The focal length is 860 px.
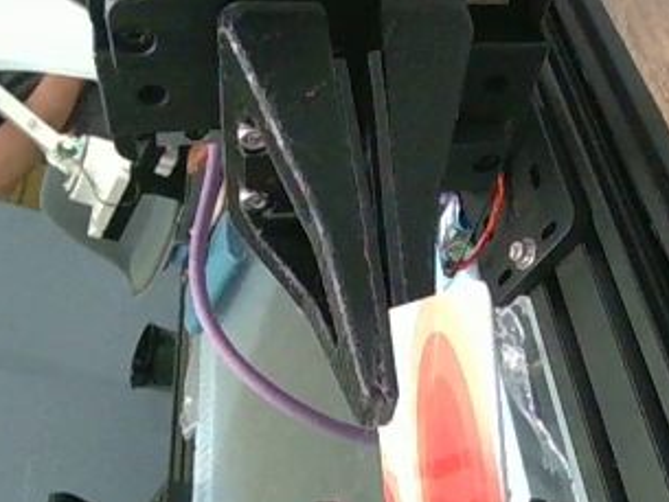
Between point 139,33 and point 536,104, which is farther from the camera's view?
point 536,104

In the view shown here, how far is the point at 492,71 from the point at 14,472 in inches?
134.78

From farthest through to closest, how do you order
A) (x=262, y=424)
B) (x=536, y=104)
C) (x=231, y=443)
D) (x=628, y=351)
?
(x=231, y=443) → (x=262, y=424) → (x=536, y=104) → (x=628, y=351)

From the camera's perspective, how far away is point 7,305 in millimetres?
3467

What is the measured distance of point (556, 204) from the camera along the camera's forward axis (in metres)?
0.387

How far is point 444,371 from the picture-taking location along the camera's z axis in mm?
115

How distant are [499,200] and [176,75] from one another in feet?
0.878

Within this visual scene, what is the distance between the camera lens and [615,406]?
1.095ft

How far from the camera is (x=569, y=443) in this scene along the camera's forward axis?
0.351 metres

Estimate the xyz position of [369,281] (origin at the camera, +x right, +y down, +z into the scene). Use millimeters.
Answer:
(7, 5, 154)

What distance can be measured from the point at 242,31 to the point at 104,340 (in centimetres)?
352.1

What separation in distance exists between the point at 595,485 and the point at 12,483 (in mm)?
3299

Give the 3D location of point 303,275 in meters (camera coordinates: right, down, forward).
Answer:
(-0.006, 0.005, 0.185)

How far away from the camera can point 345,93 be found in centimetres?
16.2

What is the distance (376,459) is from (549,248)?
0.181 m

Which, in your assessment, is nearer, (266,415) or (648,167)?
(648,167)

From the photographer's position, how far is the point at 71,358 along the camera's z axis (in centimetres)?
348.4

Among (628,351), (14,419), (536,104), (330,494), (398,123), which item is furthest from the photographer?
(14,419)

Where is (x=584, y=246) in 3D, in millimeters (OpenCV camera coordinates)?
(113, -2, 378)

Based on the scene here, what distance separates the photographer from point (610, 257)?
35.9 cm

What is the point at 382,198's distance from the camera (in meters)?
0.158

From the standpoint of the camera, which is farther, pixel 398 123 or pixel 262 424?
pixel 262 424
